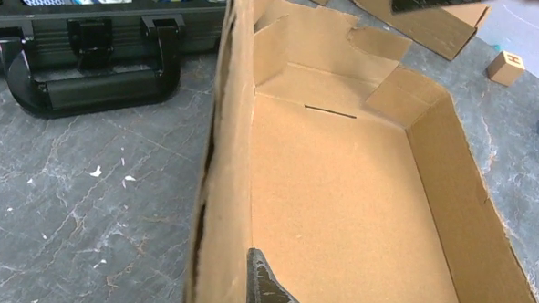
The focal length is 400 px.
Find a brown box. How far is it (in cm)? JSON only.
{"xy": [505, 68], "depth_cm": 52.6}
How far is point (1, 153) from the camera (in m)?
0.29
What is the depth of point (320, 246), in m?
0.32
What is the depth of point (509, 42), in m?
0.62
